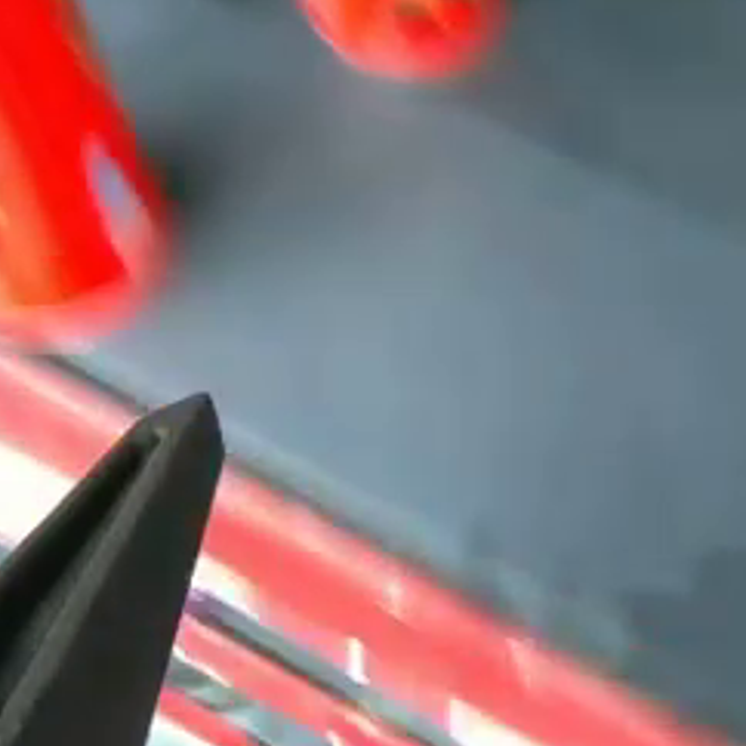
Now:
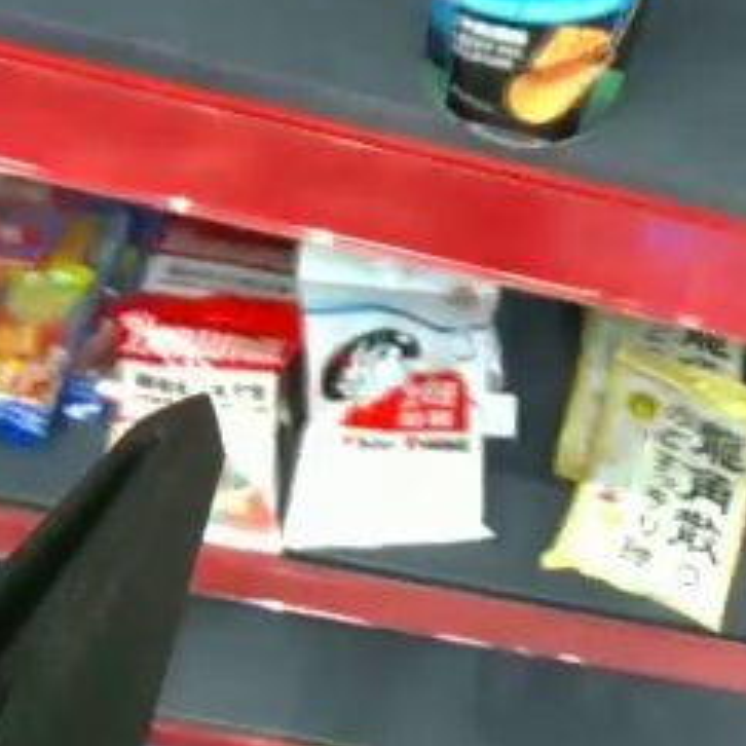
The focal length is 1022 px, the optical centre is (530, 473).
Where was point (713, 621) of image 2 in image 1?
out of view
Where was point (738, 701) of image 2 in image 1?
out of view
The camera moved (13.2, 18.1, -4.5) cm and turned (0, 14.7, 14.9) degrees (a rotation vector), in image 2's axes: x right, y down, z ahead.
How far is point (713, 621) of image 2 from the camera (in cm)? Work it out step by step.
Same point in image 1: out of view, so can't triangulate
Depth by eye ≈ 71.7 cm
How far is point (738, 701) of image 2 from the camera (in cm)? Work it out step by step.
Same point in image 1: out of view, so can't triangulate
Depth by eye ≈ 110.8 cm
